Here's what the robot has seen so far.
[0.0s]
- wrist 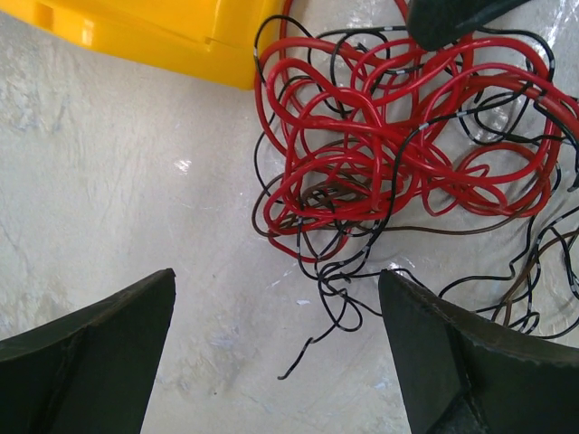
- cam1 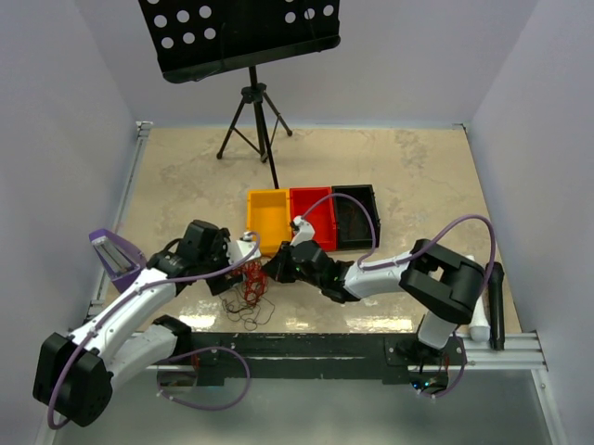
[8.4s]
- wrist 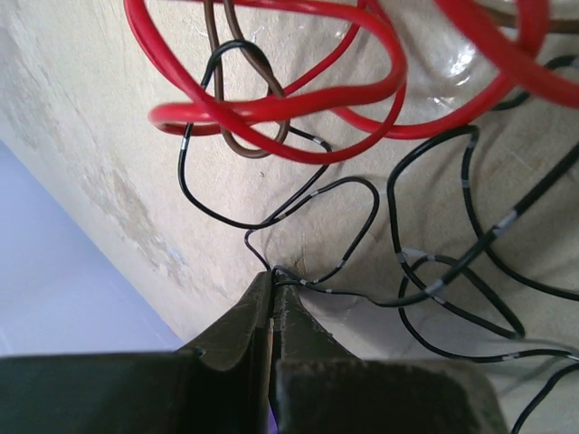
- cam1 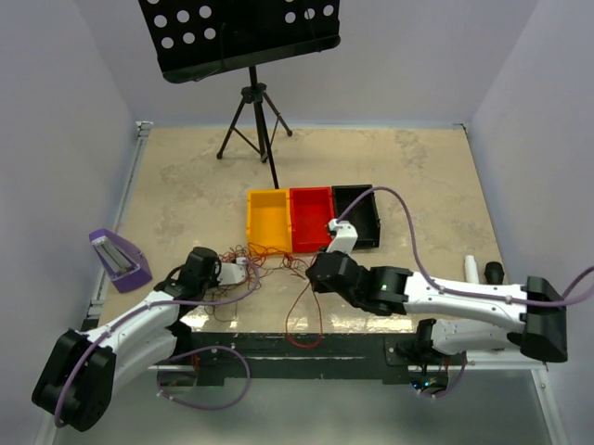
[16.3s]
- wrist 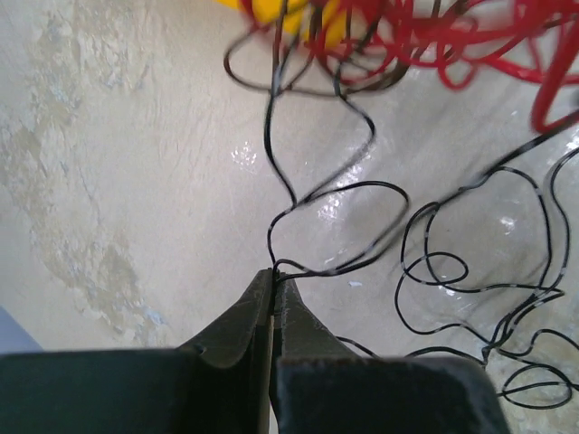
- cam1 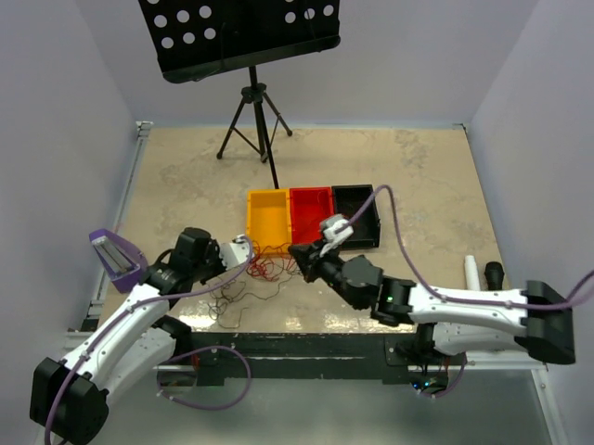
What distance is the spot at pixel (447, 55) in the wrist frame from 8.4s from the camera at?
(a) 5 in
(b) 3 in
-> (b)
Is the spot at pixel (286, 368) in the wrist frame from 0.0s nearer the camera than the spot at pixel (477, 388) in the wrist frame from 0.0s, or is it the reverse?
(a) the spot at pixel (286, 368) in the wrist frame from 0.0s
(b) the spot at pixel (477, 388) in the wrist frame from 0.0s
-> (b)
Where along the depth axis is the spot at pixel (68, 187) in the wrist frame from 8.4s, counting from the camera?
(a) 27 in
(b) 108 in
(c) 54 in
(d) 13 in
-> (d)
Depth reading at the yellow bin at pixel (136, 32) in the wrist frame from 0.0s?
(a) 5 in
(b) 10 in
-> (a)
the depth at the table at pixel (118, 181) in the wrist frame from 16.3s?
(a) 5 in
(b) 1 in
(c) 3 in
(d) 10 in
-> (d)
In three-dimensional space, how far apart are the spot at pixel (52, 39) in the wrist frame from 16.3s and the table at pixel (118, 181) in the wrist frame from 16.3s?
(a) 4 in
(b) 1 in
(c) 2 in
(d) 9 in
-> (a)
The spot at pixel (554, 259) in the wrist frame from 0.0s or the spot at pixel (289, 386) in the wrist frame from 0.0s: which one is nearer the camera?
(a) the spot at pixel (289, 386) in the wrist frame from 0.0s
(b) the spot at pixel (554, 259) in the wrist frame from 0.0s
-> (b)
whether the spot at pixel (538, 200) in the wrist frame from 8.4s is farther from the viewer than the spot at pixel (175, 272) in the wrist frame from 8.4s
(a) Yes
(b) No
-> (b)
